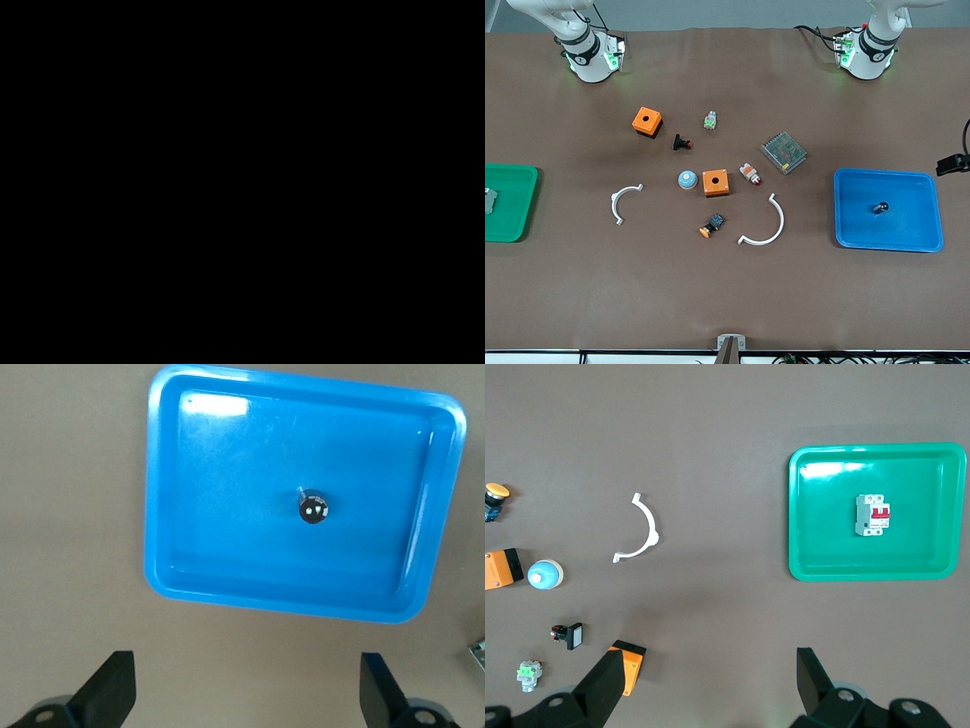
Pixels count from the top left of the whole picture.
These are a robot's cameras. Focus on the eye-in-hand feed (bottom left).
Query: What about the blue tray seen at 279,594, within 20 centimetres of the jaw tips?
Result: No
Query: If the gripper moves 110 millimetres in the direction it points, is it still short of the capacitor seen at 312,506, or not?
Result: Yes
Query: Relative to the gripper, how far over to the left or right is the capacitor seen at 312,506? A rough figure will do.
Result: Right by 2 inches
